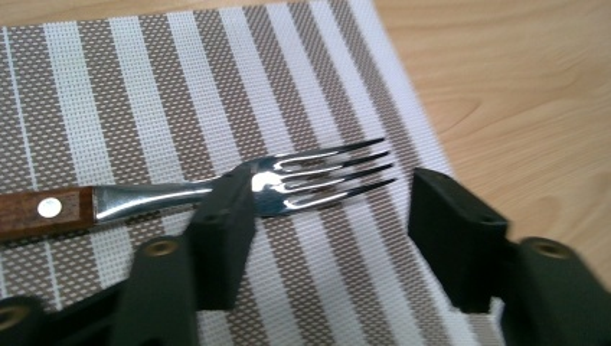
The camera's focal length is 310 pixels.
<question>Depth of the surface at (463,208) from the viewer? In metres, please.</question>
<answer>around 0.074 m</answer>
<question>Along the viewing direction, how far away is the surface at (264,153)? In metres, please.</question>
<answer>around 0.129 m</answer>
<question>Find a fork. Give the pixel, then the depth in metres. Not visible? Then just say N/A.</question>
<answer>(288,185), 0.126 m</answer>
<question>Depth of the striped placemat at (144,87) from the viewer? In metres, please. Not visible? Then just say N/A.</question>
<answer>around 0.125 m</answer>
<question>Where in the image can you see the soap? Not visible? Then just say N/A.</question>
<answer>N/A</answer>
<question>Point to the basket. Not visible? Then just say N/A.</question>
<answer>N/A</answer>
